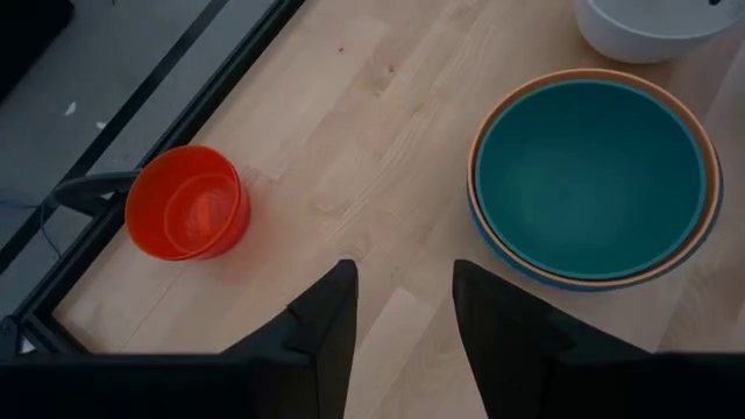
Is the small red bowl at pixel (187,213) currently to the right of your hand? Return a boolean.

false

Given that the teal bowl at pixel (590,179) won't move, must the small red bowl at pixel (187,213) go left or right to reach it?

right

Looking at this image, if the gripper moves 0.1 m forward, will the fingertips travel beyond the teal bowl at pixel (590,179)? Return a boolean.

false

